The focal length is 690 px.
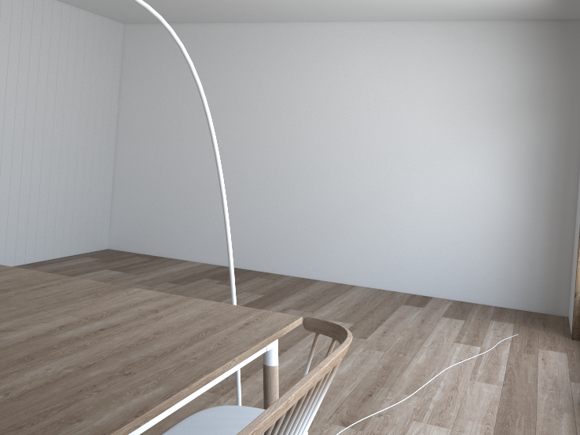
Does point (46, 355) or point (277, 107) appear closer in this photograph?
point (46, 355)

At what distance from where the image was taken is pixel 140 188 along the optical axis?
847 cm

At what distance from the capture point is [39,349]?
2.08 metres

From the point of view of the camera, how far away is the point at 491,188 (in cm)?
711

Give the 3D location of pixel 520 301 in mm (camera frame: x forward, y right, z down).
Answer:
(7096, 2248, 812)

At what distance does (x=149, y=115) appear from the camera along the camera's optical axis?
837 cm

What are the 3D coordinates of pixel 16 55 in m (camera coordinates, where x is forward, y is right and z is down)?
(6.71, -2.75, -1.63)

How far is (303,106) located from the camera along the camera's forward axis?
770 centimetres

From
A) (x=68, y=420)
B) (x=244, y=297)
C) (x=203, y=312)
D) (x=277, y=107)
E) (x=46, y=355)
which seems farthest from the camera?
(x=277, y=107)

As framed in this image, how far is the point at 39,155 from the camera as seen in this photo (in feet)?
23.7

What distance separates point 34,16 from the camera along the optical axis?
22.6 feet

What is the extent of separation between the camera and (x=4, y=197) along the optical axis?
6.81m

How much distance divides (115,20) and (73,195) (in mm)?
2215

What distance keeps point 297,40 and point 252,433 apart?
663cm

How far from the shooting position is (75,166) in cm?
783

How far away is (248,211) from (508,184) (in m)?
2.80

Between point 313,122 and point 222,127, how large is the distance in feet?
3.66

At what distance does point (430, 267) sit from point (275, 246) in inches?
67.2

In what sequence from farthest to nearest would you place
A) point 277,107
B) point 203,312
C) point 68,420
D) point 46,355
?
point 277,107 → point 203,312 → point 46,355 → point 68,420

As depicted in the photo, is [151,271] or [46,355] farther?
[151,271]

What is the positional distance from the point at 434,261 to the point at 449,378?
9.03 ft

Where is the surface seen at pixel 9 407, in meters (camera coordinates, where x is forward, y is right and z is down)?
(1.64, -0.66, 0.45)

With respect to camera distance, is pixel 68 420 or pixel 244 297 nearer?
pixel 68 420
